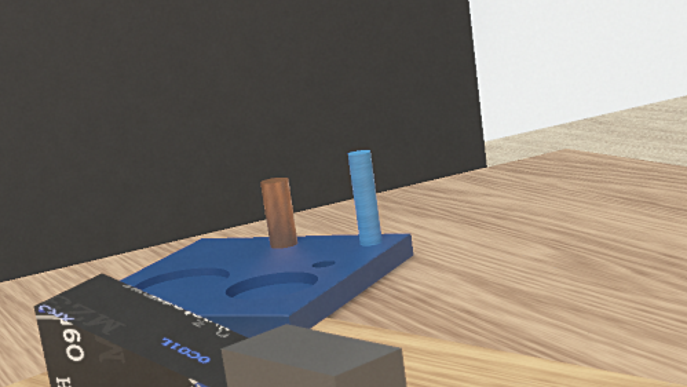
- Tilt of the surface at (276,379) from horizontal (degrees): 90 deg
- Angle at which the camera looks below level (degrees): 11 deg
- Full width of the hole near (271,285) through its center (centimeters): 4.4 centimetres
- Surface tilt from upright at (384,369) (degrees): 0 deg
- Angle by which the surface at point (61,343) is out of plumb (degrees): 0 deg
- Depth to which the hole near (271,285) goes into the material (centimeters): 0.6 centimetres
